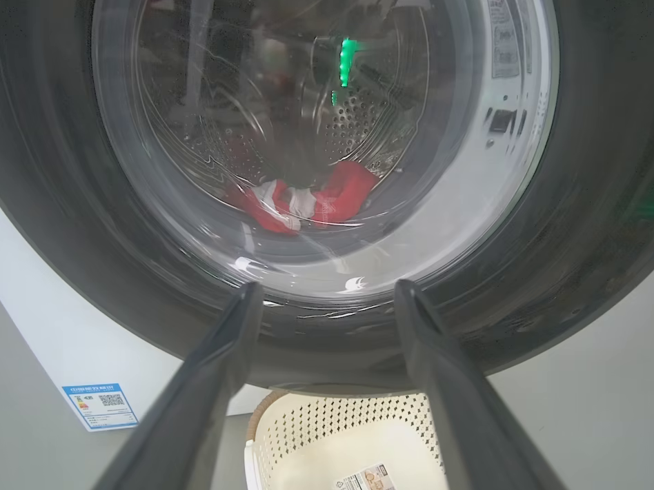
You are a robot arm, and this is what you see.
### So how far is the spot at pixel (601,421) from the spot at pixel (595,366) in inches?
approximately 5.9 in

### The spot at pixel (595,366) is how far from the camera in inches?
approximately 27.6 in

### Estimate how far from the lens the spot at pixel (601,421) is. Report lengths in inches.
approximately 23.1 in

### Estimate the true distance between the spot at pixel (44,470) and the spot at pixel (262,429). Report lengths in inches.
approximately 12.5 in

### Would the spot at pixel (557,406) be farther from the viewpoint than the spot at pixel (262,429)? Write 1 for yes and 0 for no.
1

